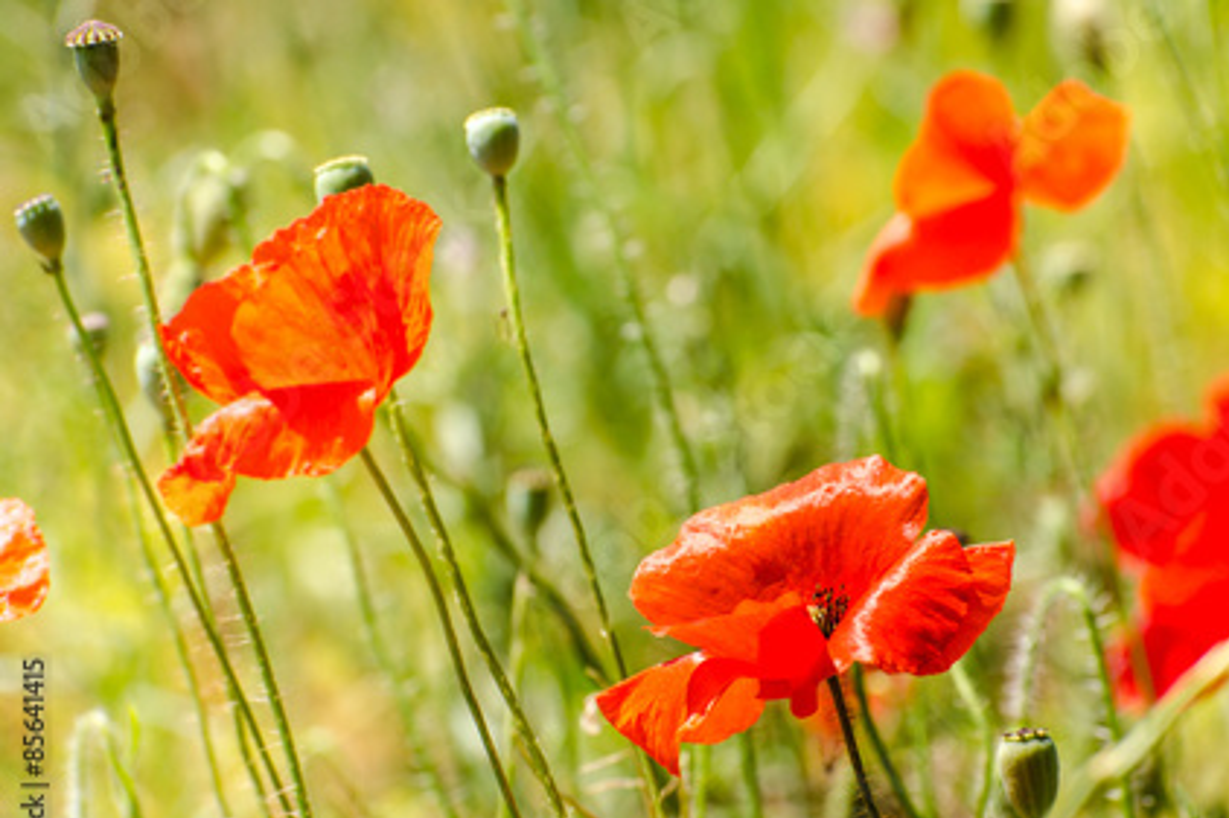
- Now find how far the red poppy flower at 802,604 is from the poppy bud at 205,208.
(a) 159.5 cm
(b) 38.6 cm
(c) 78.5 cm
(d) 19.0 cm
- (d) 19.0 cm
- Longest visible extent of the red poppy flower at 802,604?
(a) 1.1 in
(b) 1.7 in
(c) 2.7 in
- (c) 2.7 in
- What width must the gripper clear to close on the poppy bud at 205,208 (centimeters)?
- 1.1 cm
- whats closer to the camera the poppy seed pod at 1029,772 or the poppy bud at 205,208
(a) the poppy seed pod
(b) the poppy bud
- (a) the poppy seed pod
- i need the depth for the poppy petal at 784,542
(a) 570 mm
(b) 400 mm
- (b) 400 mm
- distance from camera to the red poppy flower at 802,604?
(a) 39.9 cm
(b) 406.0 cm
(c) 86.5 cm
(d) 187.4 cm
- (a) 39.9 cm
